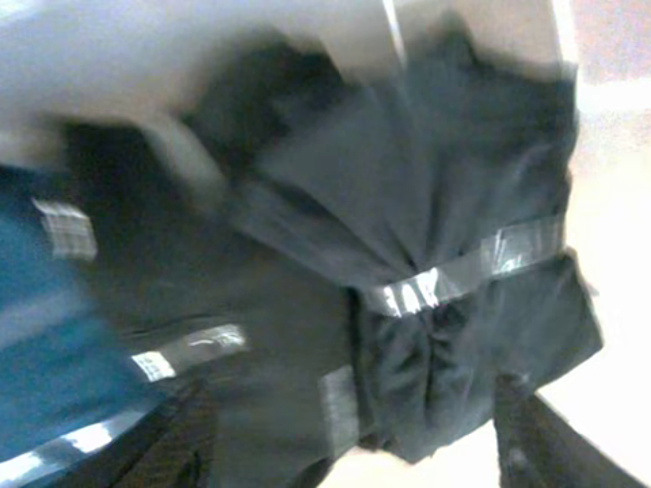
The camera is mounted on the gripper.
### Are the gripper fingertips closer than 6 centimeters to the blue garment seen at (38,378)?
no

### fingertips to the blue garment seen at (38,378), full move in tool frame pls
left: 12.4 centimeters; down: 5.6 centimeters; forward: 6.9 centimeters

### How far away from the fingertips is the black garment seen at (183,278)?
9.7 centimeters

